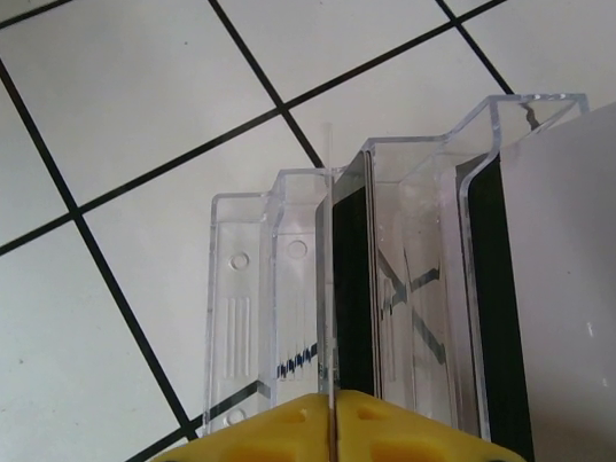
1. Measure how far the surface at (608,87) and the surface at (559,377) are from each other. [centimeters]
19.0 cm or so.
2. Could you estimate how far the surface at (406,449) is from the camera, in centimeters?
That's 6.8 cm.
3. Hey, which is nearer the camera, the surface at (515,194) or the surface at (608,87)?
The surface at (515,194) is in front.
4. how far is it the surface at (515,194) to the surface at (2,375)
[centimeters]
About 19.0 cm.
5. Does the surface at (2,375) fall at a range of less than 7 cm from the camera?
no
